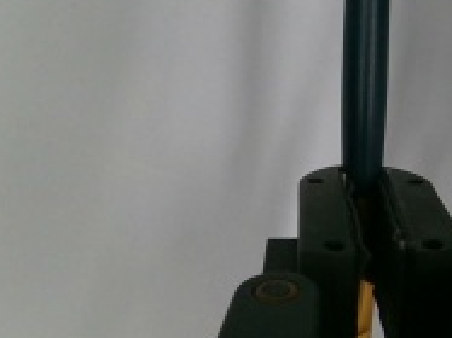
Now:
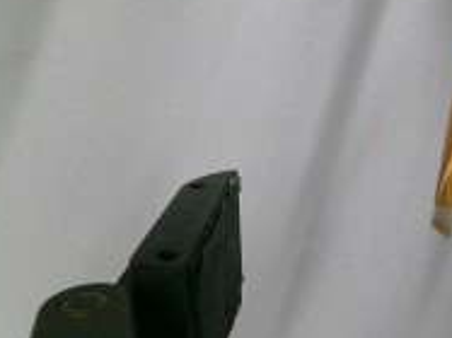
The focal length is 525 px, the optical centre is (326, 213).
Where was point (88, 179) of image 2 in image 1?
[16, 199]
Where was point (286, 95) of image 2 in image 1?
[232, 87]
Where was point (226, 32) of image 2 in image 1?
[153, 17]
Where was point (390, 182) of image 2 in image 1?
hidden
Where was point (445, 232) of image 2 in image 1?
hidden
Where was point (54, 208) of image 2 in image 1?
out of view
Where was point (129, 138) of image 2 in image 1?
[56, 150]
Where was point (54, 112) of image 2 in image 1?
out of view
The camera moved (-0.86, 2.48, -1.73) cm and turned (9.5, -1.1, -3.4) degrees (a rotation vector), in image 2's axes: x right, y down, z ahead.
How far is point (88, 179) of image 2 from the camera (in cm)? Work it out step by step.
Same point in image 1: (16, 199)
Lens distortion: small
Corrected for the turn = (16, 199) rotated by (-9.5, 1.1, 3.4) degrees = (26, 268)
Shift in y = 268 - 179 = 89 px
Pixels from centre = 268 - 213 = 55 px
Depth = (focal length * move down - pixels from centre * move ahead) / shift = (525 * 2.48 - 55 * (-1.73)) / 89 = (1302 - (-95.15)) / 89 = 1397.15 / 89 = 15.7 cm
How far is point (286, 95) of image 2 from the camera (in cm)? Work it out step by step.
Same point in image 1: (232, 87)
Lens distortion: small
Corrected for the turn = (232, 87) rotated by (-9.5, 1.1, 3.4) degrees = (250, 172)
Shift in y = 172 - 95 = 77 px
Pixels from centre = 172 - 213 = -41 px
Depth = (focal length * move down - pixels from centre * move ahead) / shift = (525 * 2.48 - (-41) * (-1.73)) / 77 = (1302 - 70.93) / 77 = 1231.07 / 77 = 16.0 cm
